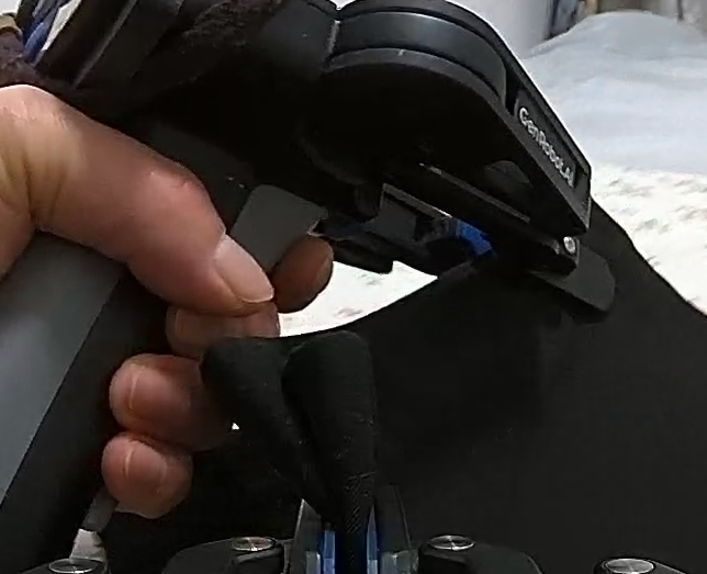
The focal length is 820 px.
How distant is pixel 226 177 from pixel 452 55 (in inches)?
2.30

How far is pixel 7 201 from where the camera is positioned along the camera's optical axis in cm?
15.8

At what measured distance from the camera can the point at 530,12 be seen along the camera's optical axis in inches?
91.64

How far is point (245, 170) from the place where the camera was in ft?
0.618

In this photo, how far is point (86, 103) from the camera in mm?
168

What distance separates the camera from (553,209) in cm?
21.1

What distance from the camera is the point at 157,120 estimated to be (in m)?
0.177

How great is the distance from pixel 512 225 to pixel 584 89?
0.723 m

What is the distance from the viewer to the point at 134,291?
17.5cm

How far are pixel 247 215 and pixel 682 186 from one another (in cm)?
39.8

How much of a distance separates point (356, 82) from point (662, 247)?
28.6 centimetres

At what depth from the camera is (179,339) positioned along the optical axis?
17.6 cm

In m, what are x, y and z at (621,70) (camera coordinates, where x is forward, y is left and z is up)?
(0.988, -0.346, 0.281)

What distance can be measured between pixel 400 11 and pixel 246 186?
0.177ft

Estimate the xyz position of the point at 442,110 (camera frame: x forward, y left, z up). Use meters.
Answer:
(0.180, -0.020, 0.040)

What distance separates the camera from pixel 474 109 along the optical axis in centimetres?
17.9

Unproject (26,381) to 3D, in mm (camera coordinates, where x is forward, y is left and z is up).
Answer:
(161, 69, -20)

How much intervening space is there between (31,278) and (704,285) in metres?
0.307
